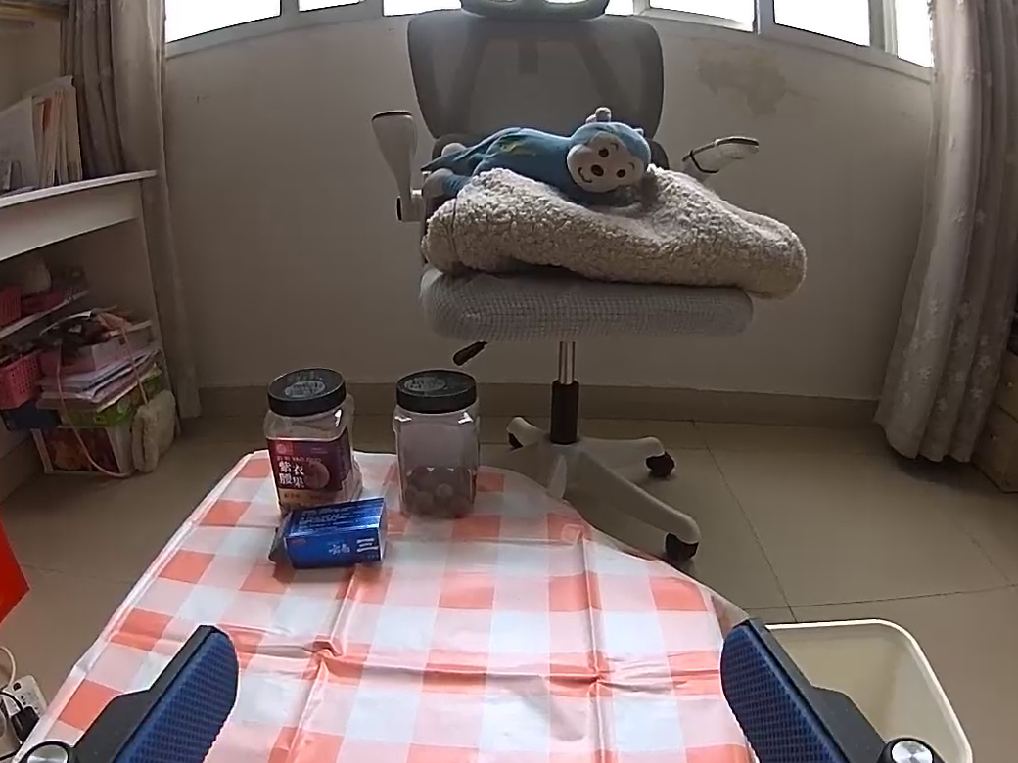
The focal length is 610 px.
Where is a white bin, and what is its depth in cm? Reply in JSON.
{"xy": [875, 662], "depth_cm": 53.1}
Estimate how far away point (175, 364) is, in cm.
148.6
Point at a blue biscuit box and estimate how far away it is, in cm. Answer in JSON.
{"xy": [343, 534], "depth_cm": 63.4}
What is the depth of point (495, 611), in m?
0.588
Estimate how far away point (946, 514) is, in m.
1.154
